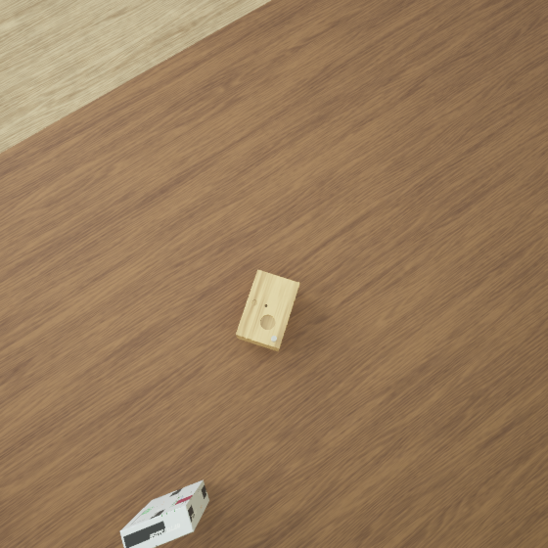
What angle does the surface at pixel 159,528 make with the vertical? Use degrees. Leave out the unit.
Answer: 90
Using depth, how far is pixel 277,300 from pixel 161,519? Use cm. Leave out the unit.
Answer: 27.8
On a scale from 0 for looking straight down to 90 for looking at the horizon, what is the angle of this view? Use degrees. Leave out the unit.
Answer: 14
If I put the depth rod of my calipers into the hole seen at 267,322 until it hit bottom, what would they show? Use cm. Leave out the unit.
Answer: 0.6
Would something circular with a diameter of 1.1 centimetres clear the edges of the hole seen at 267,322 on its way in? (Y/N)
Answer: Y
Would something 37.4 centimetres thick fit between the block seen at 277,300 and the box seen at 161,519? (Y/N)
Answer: N
